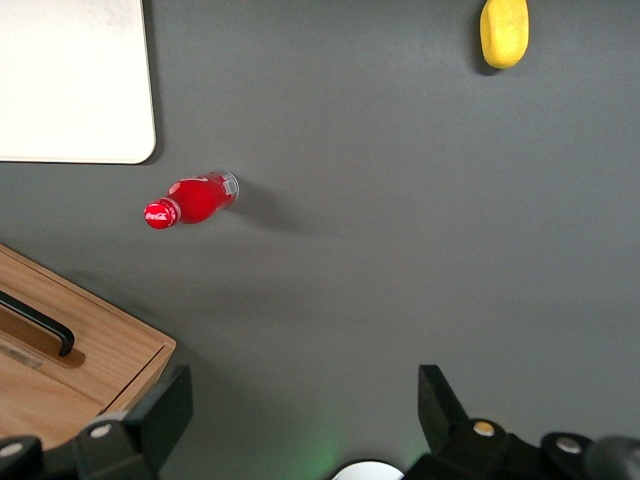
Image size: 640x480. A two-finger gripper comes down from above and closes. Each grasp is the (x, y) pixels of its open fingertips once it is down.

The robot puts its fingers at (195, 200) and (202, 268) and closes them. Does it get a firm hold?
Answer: No

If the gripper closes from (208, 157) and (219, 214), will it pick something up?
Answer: No

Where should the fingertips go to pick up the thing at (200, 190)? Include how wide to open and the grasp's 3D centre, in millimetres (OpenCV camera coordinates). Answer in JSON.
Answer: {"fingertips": [[165, 184], [189, 228]], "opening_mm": 49, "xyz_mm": [-148, -34, 387]}

